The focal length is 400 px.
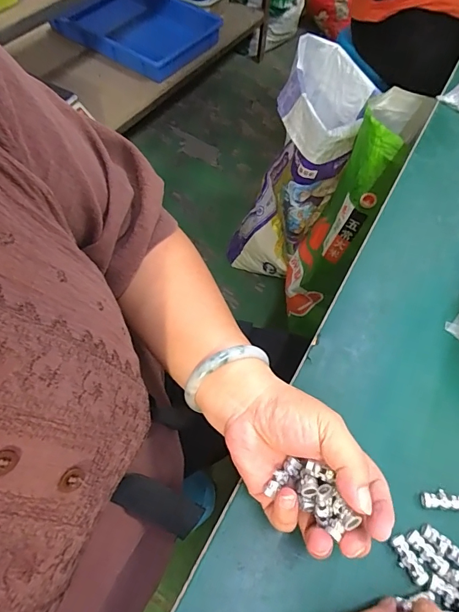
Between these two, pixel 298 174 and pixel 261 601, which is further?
pixel 298 174

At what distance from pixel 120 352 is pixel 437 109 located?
0.52 meters

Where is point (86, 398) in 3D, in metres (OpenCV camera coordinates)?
(-0.077, 0.050, 0.220)

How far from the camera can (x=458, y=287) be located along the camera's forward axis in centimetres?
38.1

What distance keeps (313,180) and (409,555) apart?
2.236 ft

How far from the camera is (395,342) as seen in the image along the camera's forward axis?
0.36 m

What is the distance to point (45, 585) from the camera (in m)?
0.21

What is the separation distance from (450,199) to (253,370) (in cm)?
32.9

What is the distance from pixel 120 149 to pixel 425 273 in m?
0.31

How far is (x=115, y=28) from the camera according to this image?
1.34 meters

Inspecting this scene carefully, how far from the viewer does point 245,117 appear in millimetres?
1543

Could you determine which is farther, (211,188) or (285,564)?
(211,188)

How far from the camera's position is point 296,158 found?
30.65 inches

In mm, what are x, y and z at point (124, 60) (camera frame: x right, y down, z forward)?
(-343, -810, 1313)

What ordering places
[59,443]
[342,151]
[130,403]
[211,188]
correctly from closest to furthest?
1. [59,443]
2. [130,403]
3. [342,151]
4. [211,188]

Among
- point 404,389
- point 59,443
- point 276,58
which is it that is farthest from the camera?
point 276,58

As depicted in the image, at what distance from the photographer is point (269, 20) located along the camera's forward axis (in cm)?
155.8

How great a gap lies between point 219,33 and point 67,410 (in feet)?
4.91

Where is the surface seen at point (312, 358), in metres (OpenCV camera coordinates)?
(0.073, 0.045, 0.344)

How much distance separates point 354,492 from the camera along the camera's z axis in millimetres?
226

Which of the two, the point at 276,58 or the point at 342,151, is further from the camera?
the point at 276,58

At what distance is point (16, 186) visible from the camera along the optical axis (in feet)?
0.66

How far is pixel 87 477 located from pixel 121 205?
18.1 centimetres
